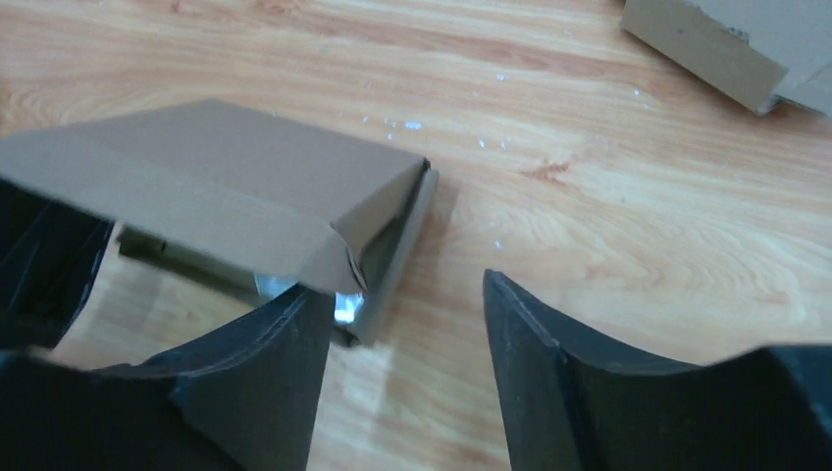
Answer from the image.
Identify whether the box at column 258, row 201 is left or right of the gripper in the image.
Left, that's it.
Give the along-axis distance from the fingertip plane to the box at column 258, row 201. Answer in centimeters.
About 0.6 cm.
